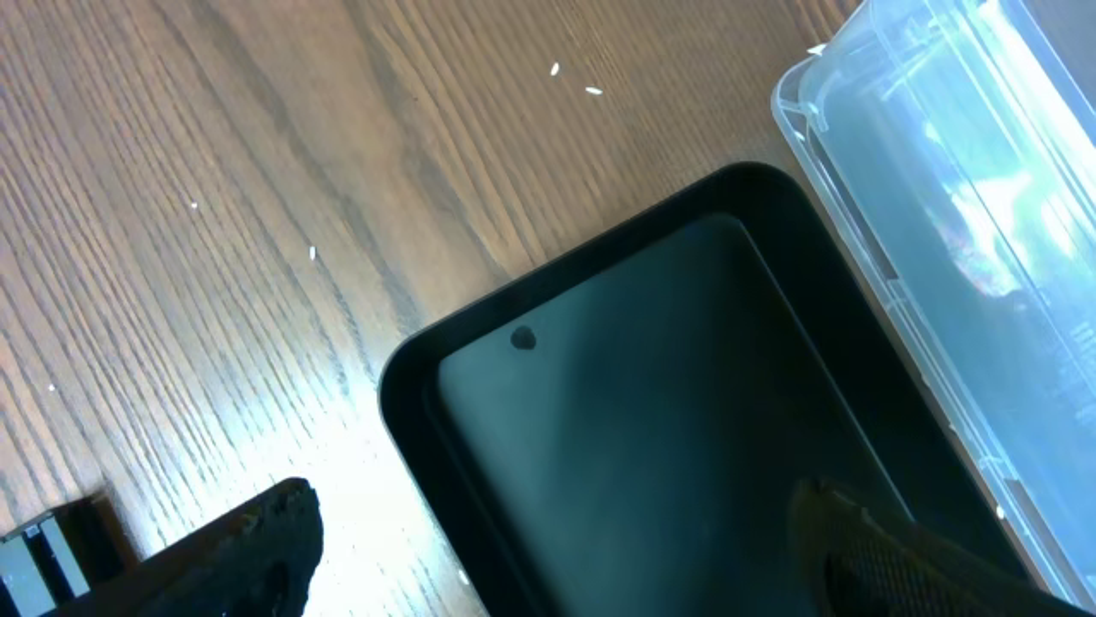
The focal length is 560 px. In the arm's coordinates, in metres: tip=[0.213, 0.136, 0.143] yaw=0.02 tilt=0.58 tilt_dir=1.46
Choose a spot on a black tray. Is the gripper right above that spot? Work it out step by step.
Black tray: at (613, 410)
Spot straight below the gripper: (519, 425)
Error right in the picture ≈ 0.042 m
Error up in the picture ≈ 0.007 m
Picture right, in the arm's axes = (cos(yaw), sin(yaw)) = (cos(0.02), sin(0.02)) = (1.000, 0.020)
Picture up, in the arm's axes = (-sin(yaw), cos(yaw)) = (-0.020, 1.000)
Move = error right · picture right + error up · picture up = 0.042 · (1.000, 0.020) + 0.007 · (-0.020, 1.000) = (0.042, 0.008) m
Goal = tip + move = (0.213, 0.136) + (0.042, 0.008) = (0.255, 0.144) m
Distance to move = √(0.042² + 0.008²) = 0.043 m
Lined up (within 0.02 m)? 0.043 ≥ 0.02, so no
